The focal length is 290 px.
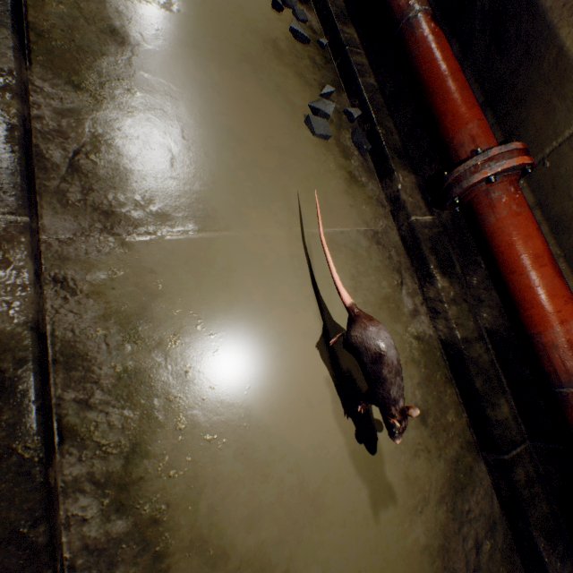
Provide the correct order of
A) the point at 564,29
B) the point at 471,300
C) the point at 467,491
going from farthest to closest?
the point at 471,300, the point at 467,491, the point at 564,29

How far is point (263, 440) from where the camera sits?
1.00 metres

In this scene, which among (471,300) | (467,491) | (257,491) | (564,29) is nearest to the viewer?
(257,491)

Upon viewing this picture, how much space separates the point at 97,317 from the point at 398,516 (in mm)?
1346

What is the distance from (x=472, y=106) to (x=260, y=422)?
1.74 metres

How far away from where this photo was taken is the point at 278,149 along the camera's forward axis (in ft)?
4.87

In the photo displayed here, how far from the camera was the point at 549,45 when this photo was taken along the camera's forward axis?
111 centimetres

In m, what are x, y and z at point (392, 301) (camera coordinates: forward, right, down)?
(1.50, 0.56, 0.08)

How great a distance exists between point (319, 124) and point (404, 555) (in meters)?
2.03

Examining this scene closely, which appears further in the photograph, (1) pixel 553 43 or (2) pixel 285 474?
(1) pixel 553 43

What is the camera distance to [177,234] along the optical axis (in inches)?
43.4

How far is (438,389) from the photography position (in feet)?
4.76

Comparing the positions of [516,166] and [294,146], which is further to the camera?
[294,146]

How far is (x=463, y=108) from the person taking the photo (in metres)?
1.41

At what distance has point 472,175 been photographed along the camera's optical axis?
1314mm

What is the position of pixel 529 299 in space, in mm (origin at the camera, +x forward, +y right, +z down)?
(1244, 1056, 56)

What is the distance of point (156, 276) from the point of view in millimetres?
1020

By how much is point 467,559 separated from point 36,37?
108 inches

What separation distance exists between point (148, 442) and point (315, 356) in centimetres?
66

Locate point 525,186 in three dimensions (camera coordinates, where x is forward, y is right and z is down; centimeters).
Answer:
(140, 116, -49)

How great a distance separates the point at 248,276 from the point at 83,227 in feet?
1.93

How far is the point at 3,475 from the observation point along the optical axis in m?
0.62

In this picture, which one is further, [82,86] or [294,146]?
[294,146]
